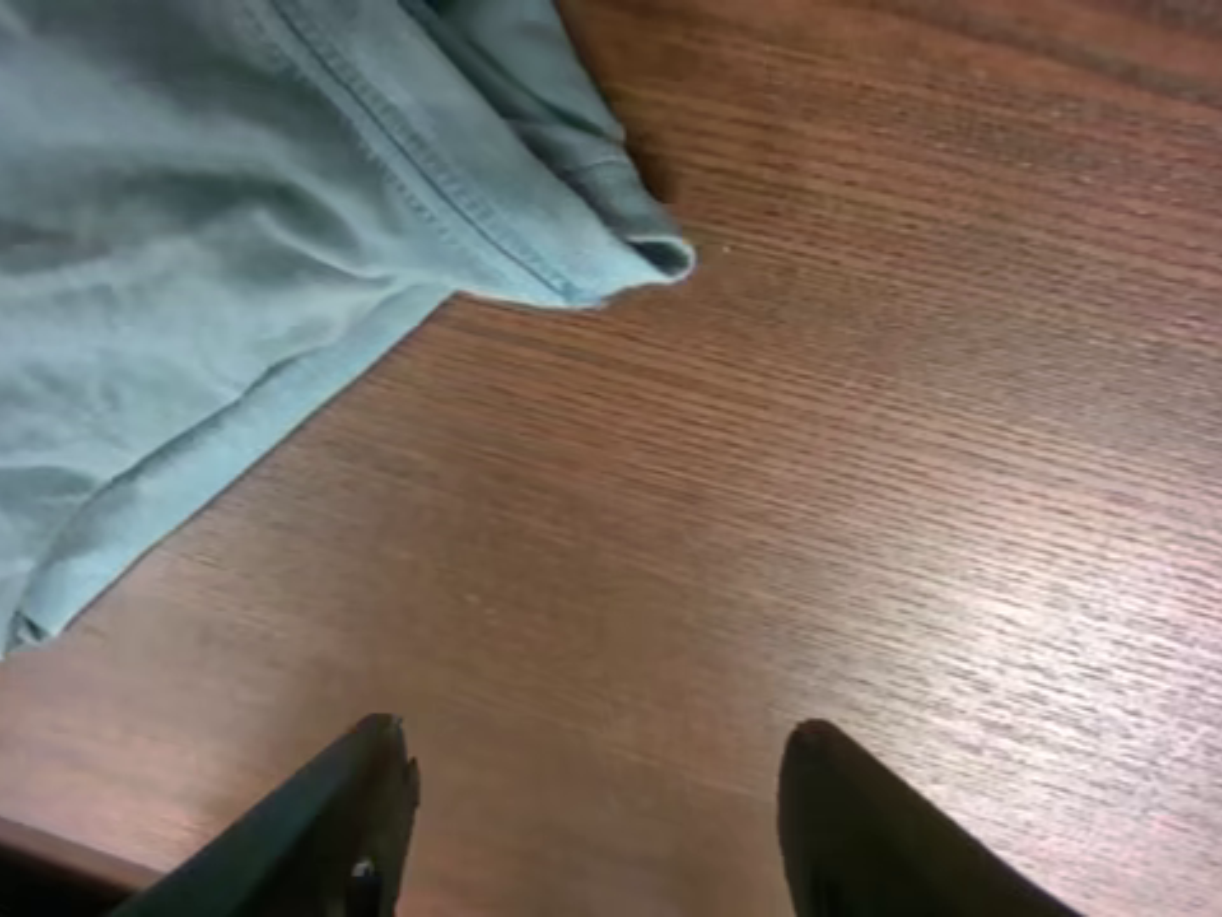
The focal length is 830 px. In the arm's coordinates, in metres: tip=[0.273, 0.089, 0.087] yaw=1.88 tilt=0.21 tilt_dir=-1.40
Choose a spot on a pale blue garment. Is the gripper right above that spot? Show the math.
Pale blue garment: at (146, 202)
Where the gripper would land: (685, 445)
Error right in the picture ≈ -0.126 m
Error up in the picture ≈ 0.049 m
Picture right, in the arm's axes = (cos(yaw), sin(yaw)) = (cos(1.88), sin(1.88)) = (-0.304, 0.953)
Picture up, in the arm's axes = (-sin(yaw), cos(yaw)) = (-0.953, -0.304)
Move = error right × picture right + error up × picture up = -0.126 × (-0.304, 0.953) + 0.049 × (-0.953, -0.304) = (-0.008, -0.135) m
Goal = tip + move = (0.273, 0.089) + (-0.008, -0.135) = (0.265, -0.046) m
Length of the move = √((-0.008)² + (-0.135)²) = 0.135 m
Lined up (within 0.02 m)? 0.135 ≥ 0.02, so no
